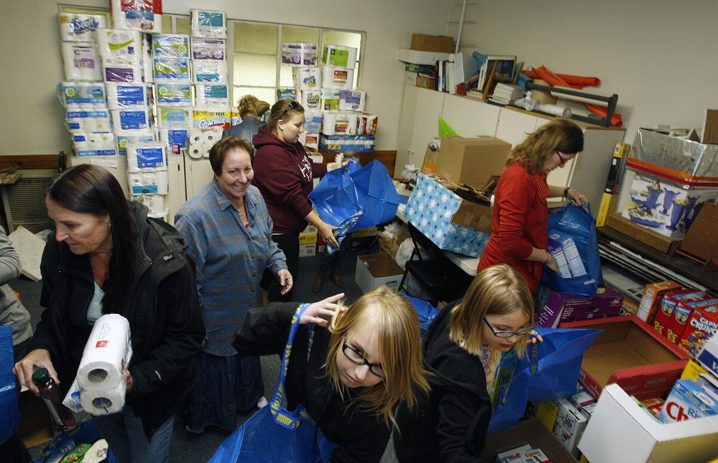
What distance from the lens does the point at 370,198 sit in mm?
2781

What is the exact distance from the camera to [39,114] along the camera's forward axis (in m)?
3.85

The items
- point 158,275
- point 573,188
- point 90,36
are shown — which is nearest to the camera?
point 158,275

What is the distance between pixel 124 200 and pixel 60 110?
3459 millimetres

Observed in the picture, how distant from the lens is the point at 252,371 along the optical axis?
230 cm

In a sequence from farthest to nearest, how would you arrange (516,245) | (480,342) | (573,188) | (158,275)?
(573,188), (516,245), (480,342), (158,275)

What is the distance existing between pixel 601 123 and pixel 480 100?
3.64 ft

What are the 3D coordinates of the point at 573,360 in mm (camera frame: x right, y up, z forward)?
(956, -576, 1933)

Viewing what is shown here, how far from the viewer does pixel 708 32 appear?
250 centimetres

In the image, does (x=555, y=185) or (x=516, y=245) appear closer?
(x=516, y=245)

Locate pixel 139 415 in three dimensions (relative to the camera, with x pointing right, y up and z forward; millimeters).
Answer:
(-717, -602, 1417)

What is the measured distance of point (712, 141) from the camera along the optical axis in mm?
2240

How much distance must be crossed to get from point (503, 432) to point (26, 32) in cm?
458

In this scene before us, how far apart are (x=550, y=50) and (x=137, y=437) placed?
384 centimetres

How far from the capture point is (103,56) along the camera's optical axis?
11.3 ft

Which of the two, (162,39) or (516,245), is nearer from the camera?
(516,245)

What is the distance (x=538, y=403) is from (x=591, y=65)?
2.50m

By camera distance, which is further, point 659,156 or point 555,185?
point 555,185

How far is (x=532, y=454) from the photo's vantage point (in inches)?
77.3

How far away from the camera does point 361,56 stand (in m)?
4.75

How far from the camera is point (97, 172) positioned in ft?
3.96

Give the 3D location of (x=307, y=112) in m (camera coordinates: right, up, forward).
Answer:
(-0.52, 1.18, 4.33)

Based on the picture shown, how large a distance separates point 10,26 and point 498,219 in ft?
13.6
